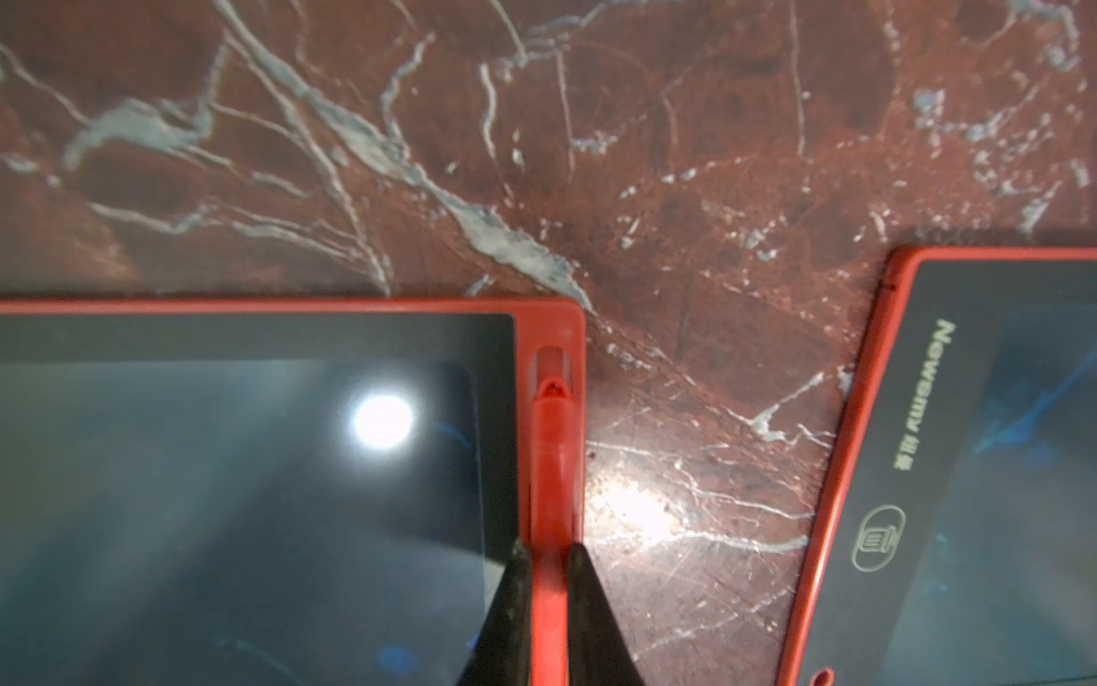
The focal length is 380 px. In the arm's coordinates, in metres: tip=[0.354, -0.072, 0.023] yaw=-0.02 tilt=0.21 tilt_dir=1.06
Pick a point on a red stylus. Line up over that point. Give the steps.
Red stylus: at (552, 469)
Spot straight below the gripper: (548, 558)
Gap right in the image ≈ 0.000 m
Gap up in the image ≈ 0.025 m
Image right, in the arm's axes = (cos(yaw), sin(yaw)) = (cos(-0.02), sin(-0.02)) = (1.000, -0.020)
Image up, in the arm's axes = (-sin(yaw), cos(yaw)) = (0.020, 1.000)
Move = gap right * image right + gap up * image up = 0.000 * (1.000, -0.020) + 0.025 * (0.020, 1.000) = (0.001, 0.025) m
Goal = tip + move = (0.354, -0.072) + (0.001, 0.025) = (0.355, -0.047) m
Distance to move = sqrt(0.001^2 + 0.025^2) = 0.025 m
Lined up already (within 0.02 m)? 0.025 >= 0.02, so no
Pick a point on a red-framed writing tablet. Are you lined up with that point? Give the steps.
Red-framed writing tablet: at (237, 505)
Spot straight below the gripper: (548, 558)
Gap right in the image ≈ -0.072 m
Gap up in the image ≈ 0.016 m
Image right, in the arm's axes = (cos(yaw), sin(yaw)) = (cos(-0.02), sin(-0.02)) = (1.000, -0.020)
Image up, in the arm's axes = (-sin(yaw), cos(yaw)) = (0.020, 1.000)
Move = gap right * image right + gap up * image up = -0.072 * (1.000, -0.020) + 0.016 * (0.020, 1.000) = (-0.072, 0.017) m
Goal = tip + move = (0.354, -0.072) + (-0.072, 0.017) = (0.282, -0.055) m
Distance to move = sqrt((-0.072)^2 + 0.017^2) = 0.074 m
Lined up (within 0.02 m)? 0.074 >= 0.02, so no
